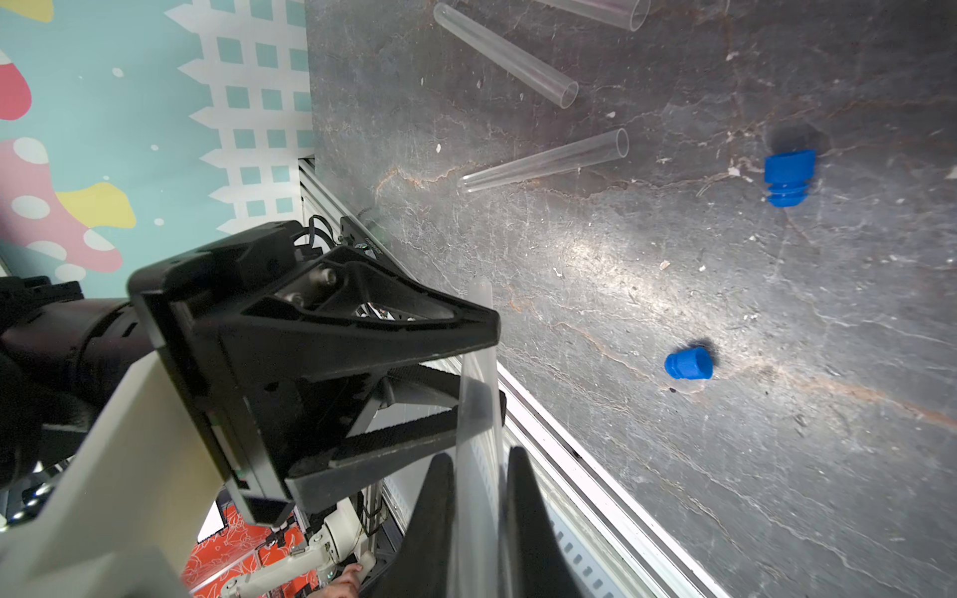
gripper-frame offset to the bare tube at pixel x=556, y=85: 53 millimetres right, 101 millimetres up, 184 millimetres forward
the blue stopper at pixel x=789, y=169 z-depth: 139 millimetres
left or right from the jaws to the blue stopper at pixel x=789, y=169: right
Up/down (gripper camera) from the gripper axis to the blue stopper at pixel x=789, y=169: up
